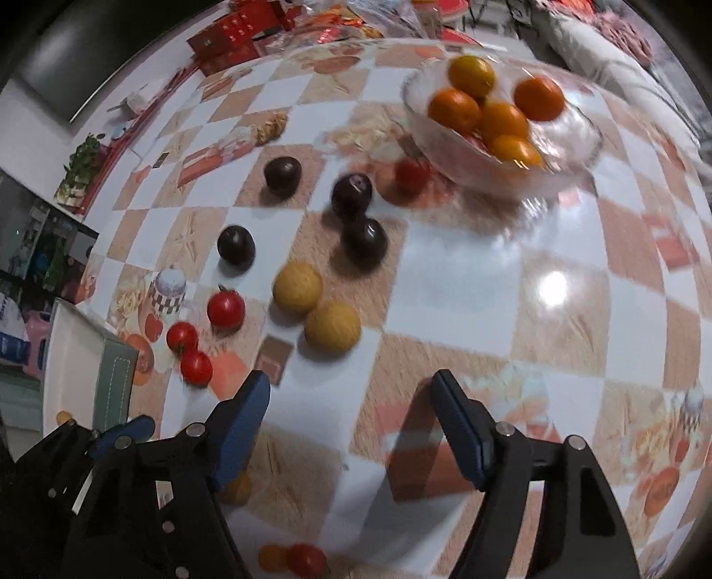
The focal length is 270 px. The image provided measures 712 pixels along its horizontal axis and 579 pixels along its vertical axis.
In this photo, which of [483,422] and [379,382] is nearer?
[483,422]

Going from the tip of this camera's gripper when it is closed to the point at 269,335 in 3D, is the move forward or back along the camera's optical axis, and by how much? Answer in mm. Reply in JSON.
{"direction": "forward", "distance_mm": 20}

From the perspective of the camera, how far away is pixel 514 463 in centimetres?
5.5

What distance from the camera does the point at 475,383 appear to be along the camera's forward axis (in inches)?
4.64

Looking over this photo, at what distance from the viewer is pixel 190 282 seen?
176 millimetres

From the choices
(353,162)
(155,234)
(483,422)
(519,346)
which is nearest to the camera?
(483,422)

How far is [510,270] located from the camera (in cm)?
12.8

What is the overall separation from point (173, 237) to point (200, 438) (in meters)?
0.194

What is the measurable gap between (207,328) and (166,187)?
18.6 centimetres

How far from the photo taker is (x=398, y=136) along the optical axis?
0.561 ft

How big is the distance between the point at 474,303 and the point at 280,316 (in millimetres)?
105

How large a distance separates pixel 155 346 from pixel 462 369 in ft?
0.682

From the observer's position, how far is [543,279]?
12.2 centimetres

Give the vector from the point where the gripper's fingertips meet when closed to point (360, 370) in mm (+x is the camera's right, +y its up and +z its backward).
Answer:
(4, 4, -3)

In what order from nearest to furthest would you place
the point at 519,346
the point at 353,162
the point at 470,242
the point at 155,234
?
the point at 519,346 < the point at 470,242 < the point at 353,162 < the point at 155,234

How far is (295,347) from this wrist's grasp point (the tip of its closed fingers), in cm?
3.6

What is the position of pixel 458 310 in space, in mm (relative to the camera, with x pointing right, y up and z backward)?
(55, -3, -130)

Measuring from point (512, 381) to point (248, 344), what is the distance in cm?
14.4

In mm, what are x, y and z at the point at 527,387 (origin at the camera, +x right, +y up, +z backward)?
(88, -41, -110)

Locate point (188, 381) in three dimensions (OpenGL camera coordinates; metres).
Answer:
(-0.097, -0.047, -0.140)

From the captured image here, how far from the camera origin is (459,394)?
0.091m

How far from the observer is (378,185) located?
0.161 meters

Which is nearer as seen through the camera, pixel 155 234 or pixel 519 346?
pixel 519 346

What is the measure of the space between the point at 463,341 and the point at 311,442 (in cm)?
9.2

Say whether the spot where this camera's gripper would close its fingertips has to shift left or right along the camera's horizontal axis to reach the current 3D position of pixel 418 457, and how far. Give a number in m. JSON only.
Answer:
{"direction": "right", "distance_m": 0.032}

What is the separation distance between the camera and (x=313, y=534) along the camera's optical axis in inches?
4.35

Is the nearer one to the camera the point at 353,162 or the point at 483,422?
the point at 483,422
